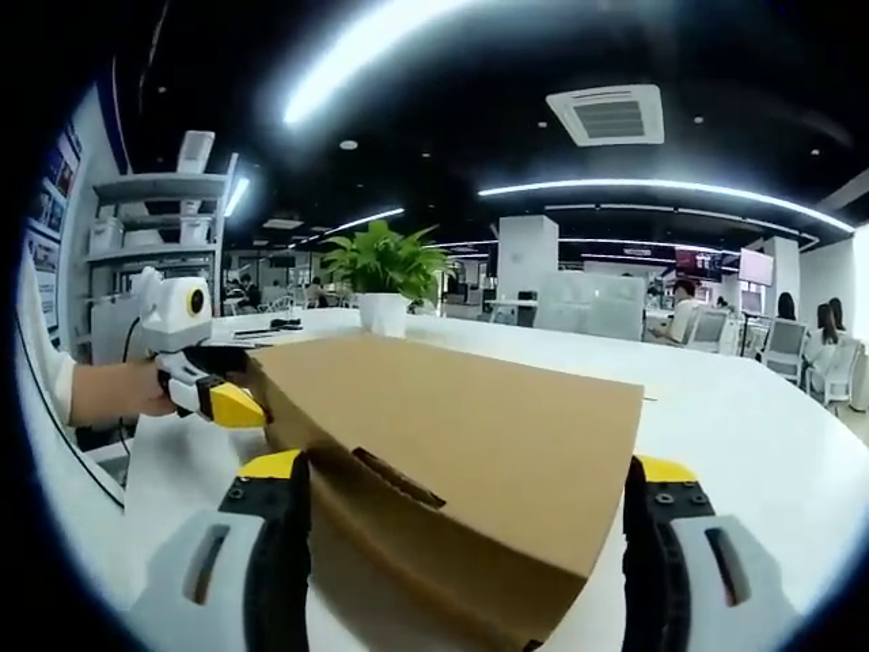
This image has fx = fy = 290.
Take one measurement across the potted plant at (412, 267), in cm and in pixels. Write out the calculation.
Real size ≈ 27.3 cm
Edges: (356, 291), (445, 254)
Size in pixels = √((445 - 356)² + (291 - 254)²) = 96 px
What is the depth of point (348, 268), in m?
0.763
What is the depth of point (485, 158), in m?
3.016
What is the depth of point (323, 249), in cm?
510.7
